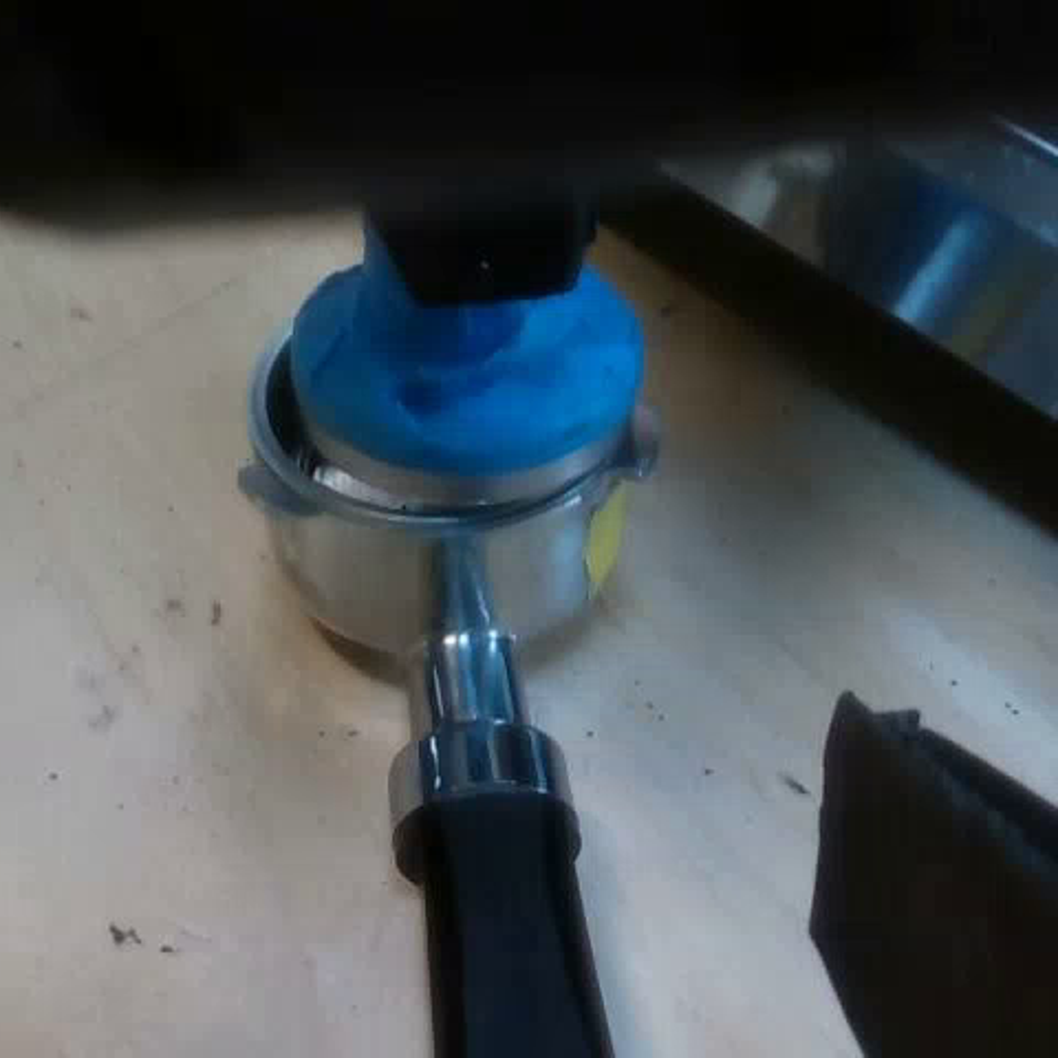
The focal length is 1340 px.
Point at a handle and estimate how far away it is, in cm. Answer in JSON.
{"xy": [492, 858], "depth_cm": 17.5}
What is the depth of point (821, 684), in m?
0.23
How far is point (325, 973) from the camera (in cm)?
19.0
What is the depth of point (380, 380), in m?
0.18
